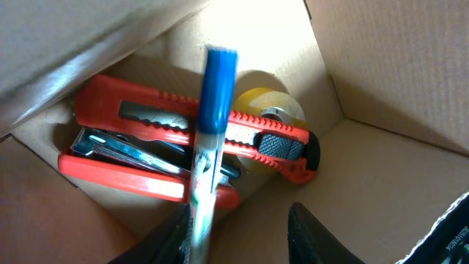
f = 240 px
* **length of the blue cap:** 4 cm
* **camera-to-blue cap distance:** 10 cm
